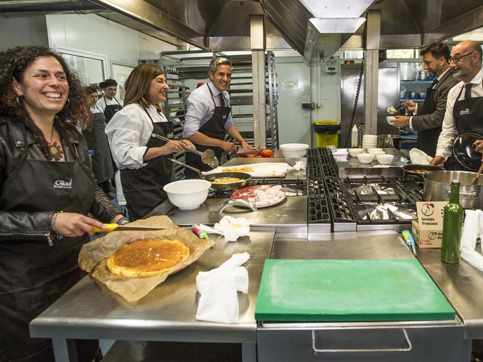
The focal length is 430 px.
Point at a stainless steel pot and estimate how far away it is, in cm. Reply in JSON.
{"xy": [465, 188], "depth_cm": 182.1}
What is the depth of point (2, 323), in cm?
162.3
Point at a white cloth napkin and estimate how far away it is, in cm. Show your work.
Location: (223, 290)
Edges: (208, 320), (242, 252)
Apparent span = √((242 - 208)² + (320 - 252)²) = 76 px
Actual span ≈ 22.9 cm
Distance = focal length · actual span / apparent span = 430 · 22.9 / 76 = 129.6 cm
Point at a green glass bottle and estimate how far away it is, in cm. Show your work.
Location: (452, 226)
Edges: (449, 263), (455, 181)
Apparent span = √((455 - 449)² + (263 - 181)²) = 82 px
Actual span ≈ 29.4 cm
Distance = focal length · actual span / apparent span = 430 · 29.4 / 82 = 154.2 cm
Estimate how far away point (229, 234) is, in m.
1.736
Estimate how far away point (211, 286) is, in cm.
128.5
